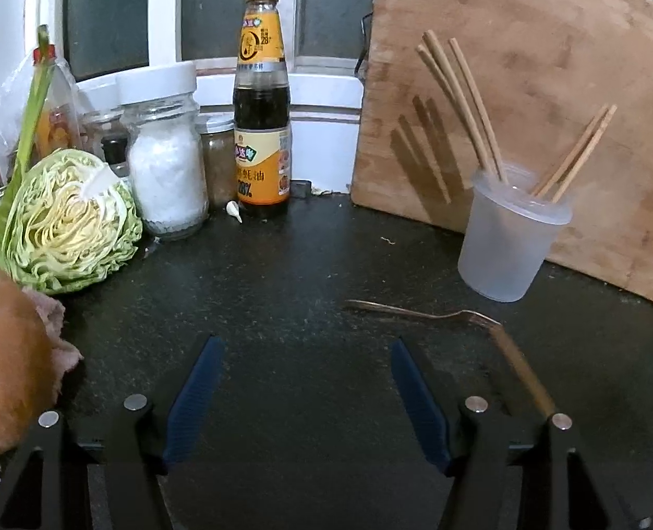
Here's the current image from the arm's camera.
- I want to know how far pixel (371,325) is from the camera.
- 235 mm
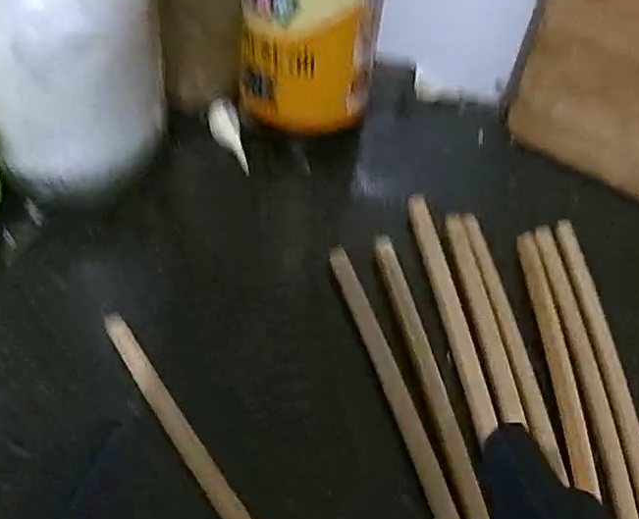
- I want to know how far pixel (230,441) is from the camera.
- 182 mm
